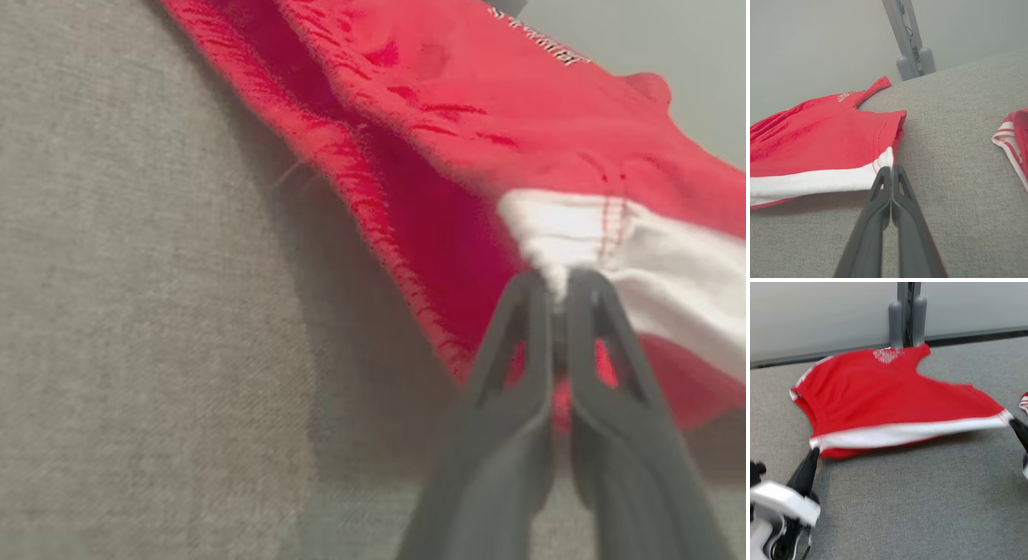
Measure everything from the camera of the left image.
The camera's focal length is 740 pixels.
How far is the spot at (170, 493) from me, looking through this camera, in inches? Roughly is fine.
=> About 5in from the camera.
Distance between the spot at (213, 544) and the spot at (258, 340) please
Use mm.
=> Close to 38mm.
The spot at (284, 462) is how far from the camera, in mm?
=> 144mm.
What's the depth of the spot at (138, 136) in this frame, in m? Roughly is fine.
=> 0.17m, roughly.
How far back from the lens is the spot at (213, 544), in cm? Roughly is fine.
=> Roughly 13cm from the viewpoint.
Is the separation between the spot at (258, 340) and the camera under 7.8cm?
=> No
